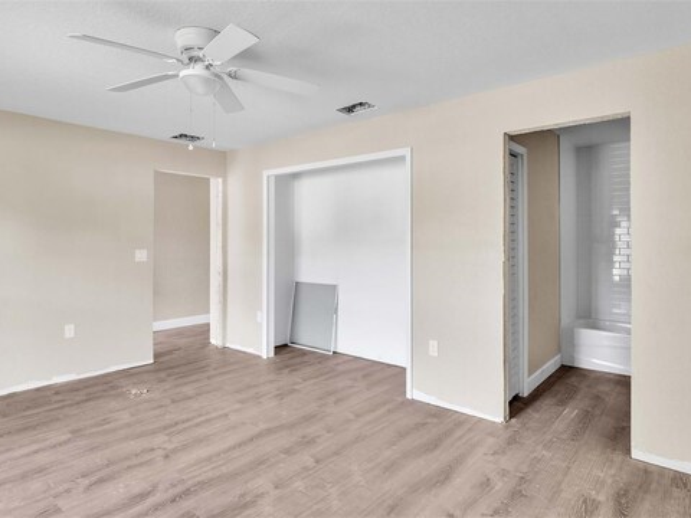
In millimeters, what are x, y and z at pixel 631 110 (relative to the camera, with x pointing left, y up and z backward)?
(-1684, 880, -2712)

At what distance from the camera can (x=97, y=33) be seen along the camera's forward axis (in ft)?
7.44

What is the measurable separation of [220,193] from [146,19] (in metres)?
3.42

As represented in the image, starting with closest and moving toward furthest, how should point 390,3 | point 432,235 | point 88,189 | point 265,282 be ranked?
1. point 390,3
2. point 432,235
3. point 88,189
4. point 265,282

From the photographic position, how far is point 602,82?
279cm

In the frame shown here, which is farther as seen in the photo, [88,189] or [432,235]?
[88,189]

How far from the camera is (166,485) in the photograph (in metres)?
2.37

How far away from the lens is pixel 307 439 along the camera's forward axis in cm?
294

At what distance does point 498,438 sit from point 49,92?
395cm

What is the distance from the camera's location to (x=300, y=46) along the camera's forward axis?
8.00ft

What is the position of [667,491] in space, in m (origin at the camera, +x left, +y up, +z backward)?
(-1.66, -1.20, -2.37)

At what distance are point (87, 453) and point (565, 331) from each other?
4.37 meters

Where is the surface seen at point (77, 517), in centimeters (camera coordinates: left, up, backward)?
(126, -121, -208)

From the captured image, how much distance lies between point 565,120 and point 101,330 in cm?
435

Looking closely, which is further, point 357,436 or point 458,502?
point 357,436

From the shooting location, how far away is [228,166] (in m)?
5.46

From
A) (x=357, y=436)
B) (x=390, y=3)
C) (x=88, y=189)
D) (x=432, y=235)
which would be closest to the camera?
(x=390, y=3)

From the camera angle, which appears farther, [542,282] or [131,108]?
[542,282]

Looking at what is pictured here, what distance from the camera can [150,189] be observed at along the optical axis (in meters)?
4.71

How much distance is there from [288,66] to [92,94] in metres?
1.60

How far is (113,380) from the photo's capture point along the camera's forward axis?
13.6 ft

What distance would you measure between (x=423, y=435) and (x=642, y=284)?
1.63m

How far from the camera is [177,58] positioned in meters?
2.28
